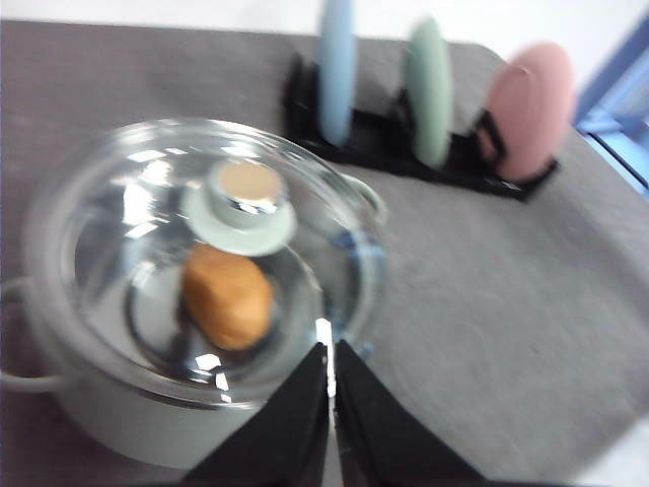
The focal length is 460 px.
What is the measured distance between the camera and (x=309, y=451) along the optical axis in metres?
0.08

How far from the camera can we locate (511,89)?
67.1 centimetres

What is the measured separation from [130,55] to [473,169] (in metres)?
0.53

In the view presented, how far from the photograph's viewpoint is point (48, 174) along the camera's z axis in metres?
0.48

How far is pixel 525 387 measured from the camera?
516 millimetres

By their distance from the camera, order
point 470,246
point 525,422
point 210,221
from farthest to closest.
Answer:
point 470,246, point 525,422, point 210,221

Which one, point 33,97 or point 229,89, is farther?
point 229,89

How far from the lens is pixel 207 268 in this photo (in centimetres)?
34.8

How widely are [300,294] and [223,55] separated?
0.47 m

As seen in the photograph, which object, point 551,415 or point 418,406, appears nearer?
point 418,406

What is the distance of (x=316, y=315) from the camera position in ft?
1.41

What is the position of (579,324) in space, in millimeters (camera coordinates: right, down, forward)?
(321, 108, 614)

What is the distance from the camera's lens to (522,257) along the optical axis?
0.66 meters

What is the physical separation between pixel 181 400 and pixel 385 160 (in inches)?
19.27

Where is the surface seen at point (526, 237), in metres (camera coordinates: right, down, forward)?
(0.284, -0.007, 0.695)

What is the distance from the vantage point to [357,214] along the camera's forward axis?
0.40 meters

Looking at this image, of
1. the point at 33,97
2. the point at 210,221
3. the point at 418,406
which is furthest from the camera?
the point at 33,97

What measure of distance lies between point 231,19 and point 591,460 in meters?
0.80

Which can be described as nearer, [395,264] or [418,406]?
[418,406]

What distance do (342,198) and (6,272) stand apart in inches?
11.75

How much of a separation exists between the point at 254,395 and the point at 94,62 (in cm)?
54.7

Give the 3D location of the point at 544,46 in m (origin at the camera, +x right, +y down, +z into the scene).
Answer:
(0.279, -0.266, 0.626)

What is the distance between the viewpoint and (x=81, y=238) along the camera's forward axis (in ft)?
1.06
